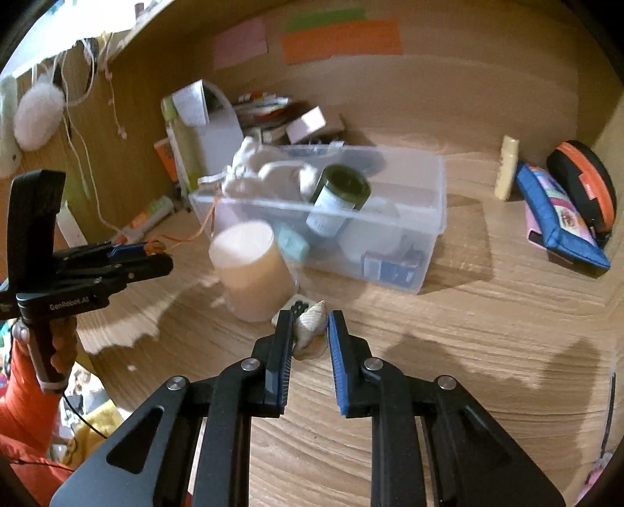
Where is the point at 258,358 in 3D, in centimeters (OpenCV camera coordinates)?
(-1.8, 3.6, 8.2)

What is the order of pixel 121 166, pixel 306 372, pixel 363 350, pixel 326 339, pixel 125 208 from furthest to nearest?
1. pixel 125 208
2. pixel 121 166
3. pixel 306 372
4. pixel 326 339
5. pixel 363 350

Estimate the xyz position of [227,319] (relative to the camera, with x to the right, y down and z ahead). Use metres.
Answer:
(-0.073, 0.054, 0.206)

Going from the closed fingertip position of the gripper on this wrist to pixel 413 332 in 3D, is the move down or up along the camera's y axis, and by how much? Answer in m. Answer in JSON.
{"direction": "down", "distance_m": 0.019}

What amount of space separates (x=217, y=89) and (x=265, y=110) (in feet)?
0.267

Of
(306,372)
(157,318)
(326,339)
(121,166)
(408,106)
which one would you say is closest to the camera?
(326,339)

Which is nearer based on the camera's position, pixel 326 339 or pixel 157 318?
pixel 326 339

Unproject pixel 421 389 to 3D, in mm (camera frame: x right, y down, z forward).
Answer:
(37, 43, 65)

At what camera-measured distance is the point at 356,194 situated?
173 mm

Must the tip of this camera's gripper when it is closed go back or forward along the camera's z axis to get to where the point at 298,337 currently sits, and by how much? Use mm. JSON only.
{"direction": "back", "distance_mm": 21}

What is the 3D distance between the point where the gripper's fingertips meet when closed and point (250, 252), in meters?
0.069

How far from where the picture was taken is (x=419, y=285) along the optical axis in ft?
0.607

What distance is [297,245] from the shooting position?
22.3cm

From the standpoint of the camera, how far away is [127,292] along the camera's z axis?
0.850 ft

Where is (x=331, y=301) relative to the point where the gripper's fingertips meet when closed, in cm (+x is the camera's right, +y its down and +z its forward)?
(1.9, -0.1, 7.6)

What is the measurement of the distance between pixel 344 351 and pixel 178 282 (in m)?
0.240

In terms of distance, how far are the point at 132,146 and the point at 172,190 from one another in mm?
147

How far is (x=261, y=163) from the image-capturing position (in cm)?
20.0

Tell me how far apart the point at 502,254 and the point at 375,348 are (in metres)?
0.185

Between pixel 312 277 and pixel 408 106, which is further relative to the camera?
pixel 408 106

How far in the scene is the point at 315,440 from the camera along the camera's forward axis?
12.1cm

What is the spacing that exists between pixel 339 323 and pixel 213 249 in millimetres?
119

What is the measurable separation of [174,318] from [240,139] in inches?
11.03

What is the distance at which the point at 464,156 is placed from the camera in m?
0.306

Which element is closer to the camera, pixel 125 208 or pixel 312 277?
pixel 312 277

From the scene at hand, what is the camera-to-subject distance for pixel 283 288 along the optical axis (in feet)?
0.633

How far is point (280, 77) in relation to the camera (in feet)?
1.156
